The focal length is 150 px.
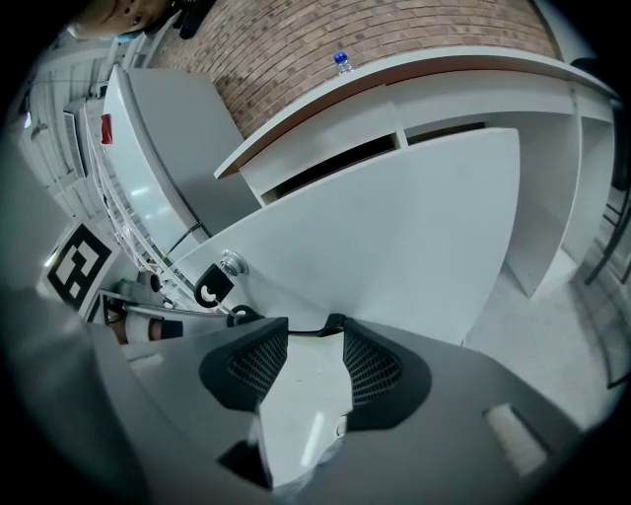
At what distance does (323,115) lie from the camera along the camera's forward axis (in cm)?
19.6

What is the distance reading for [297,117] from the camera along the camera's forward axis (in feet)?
0.60

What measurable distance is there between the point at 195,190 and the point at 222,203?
11.6cm

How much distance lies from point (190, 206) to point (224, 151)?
33.9cm

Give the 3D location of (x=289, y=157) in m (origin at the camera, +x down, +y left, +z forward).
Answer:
(-0.172, 0.050, 0.255)

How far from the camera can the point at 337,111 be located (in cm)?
18.7

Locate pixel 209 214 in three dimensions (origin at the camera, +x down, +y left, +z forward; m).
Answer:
(-0.125, 0.390, 0.476)

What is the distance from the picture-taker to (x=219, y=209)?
51.6cm

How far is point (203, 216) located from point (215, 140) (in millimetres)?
387

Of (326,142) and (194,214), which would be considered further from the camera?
(194,214)

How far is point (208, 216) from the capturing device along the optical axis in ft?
1.55

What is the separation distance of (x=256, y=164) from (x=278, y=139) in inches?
2.84

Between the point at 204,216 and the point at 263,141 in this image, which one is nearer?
the point at 263,141

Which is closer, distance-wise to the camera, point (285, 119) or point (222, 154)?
point (285, 119)

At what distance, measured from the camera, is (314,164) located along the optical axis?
0.834 ft

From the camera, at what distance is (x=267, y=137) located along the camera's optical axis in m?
0.21

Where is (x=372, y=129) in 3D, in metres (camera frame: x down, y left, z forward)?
(-0.188, -0.089, 0.193)

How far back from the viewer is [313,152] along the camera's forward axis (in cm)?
24.0

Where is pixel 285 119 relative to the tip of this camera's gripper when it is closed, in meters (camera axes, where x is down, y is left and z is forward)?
(-0.233, 0.036, 0.063)

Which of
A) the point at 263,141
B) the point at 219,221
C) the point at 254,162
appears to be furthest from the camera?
the point at 219,221

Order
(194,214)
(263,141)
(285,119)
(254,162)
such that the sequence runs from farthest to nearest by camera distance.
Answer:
(194,214), (254,162), (263,141), (285,119)

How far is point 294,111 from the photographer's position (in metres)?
0.16

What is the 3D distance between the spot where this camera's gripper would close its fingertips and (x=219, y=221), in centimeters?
56.3

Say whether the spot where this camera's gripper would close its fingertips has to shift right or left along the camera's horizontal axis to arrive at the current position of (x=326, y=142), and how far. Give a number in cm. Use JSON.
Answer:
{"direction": "right", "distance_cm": 2.5}

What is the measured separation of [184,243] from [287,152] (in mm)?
507

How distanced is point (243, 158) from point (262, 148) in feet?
0.14
